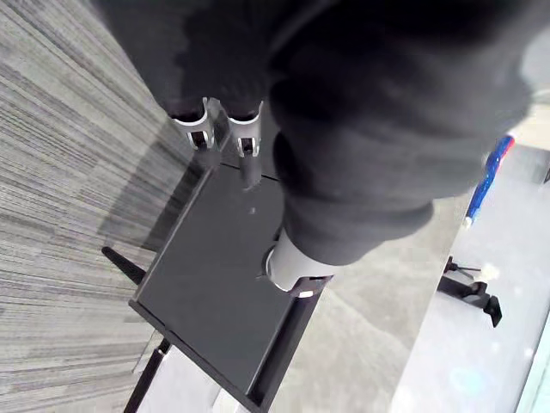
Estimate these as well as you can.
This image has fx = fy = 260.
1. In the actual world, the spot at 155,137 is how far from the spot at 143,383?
92.3 centimetres
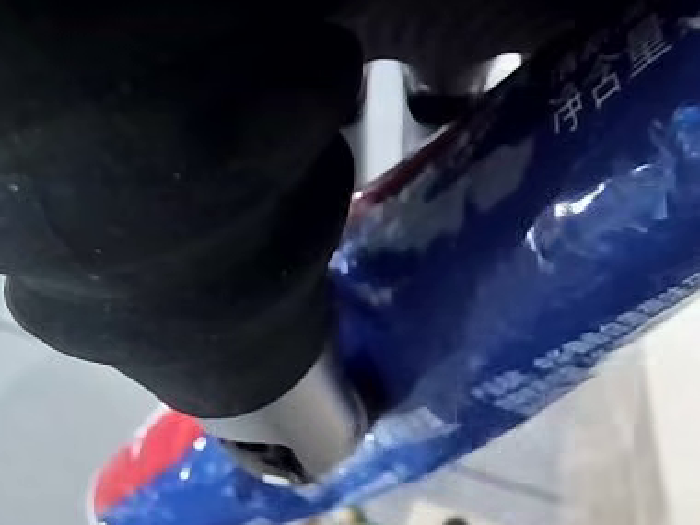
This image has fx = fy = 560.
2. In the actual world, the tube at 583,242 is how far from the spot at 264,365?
4.7 centimetres
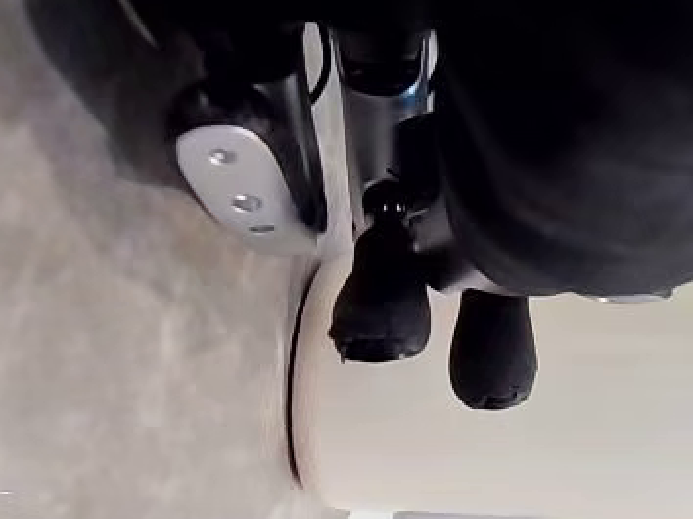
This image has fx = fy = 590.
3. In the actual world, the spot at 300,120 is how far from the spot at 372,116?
1.8 centimetres
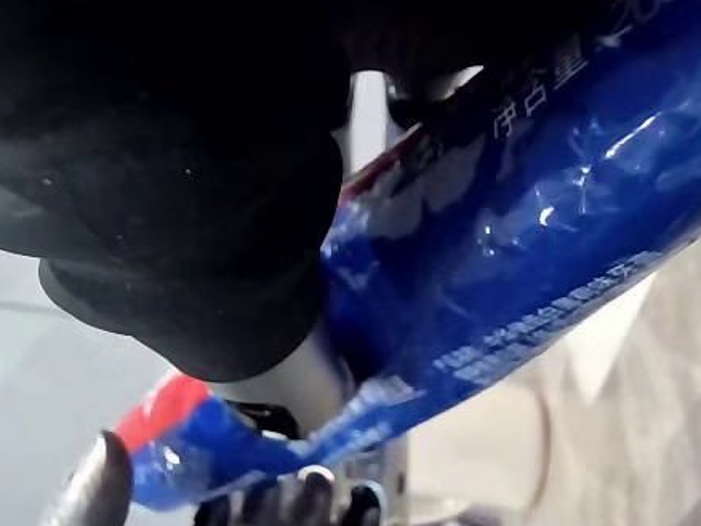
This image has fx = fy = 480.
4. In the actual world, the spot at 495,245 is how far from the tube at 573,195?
1.4 centimetres
